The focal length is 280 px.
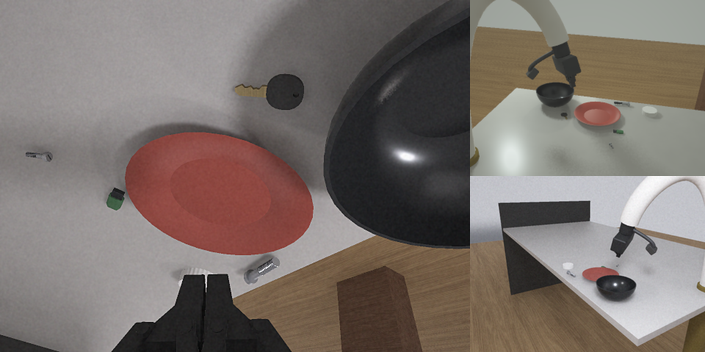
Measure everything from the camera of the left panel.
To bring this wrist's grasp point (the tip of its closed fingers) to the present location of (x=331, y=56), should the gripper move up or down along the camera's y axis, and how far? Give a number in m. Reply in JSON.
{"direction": "up", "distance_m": 0.121}

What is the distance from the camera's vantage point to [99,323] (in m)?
0.77

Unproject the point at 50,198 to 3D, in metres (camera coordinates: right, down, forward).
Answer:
(-0.223, 0.027, 0.344)

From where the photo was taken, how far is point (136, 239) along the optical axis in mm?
383

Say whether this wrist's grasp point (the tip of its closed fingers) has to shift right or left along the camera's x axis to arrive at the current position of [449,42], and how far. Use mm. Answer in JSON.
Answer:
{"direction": "right", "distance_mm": 125}

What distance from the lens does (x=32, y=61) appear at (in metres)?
0.21

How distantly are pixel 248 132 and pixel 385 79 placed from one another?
0.322 feet

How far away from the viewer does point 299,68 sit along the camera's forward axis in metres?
0.18

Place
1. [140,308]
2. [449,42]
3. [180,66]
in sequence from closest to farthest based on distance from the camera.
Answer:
[449,42], [180,66], [140,308]

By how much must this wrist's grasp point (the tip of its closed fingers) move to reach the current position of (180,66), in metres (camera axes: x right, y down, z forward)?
(-0.024, -0.123, 0.064)

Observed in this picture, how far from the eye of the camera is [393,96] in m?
0.18

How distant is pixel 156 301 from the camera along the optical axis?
22.00 inches

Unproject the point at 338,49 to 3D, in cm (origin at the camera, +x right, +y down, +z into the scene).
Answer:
(6.0, -7.4, 16.6)

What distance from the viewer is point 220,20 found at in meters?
0.17

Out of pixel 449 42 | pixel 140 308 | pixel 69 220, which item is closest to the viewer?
pixel 449 42

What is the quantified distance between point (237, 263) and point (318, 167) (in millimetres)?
203

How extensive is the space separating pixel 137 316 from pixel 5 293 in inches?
14.28

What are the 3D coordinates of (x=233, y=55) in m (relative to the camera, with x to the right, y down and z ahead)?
(-0.001, -0.076, 0.179)

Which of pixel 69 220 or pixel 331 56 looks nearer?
pixel 331 56

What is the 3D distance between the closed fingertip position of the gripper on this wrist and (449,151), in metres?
0.19

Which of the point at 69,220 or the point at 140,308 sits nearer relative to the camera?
the point at 69,220

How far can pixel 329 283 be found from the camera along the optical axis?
209.7 centimetres

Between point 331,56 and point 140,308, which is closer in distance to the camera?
point 331,56

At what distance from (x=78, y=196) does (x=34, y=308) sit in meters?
0.68

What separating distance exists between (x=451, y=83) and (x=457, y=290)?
2293mm

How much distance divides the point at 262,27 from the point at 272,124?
2.68 inches

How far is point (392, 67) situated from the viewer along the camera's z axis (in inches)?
6.29
